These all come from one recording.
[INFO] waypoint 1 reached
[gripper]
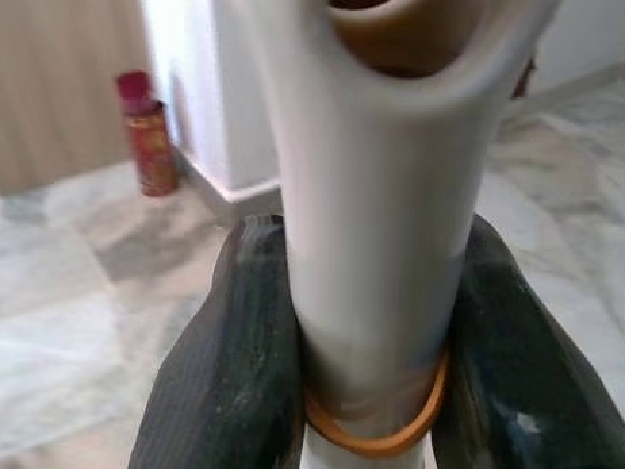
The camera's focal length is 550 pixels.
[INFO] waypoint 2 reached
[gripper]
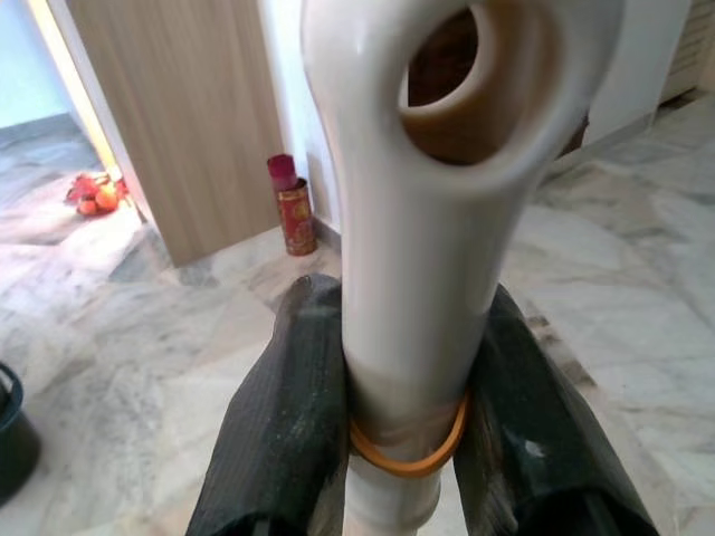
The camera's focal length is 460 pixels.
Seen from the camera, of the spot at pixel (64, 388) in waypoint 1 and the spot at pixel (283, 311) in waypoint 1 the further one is the spot at pixel (64, 388) in waypoint 1.
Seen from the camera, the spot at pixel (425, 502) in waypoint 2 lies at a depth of 9.6 cm.
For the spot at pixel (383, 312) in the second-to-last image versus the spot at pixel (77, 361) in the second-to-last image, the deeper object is the spot at pixel (77, 361) in the second-to-last image.
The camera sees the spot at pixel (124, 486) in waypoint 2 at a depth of 87.1 cm.
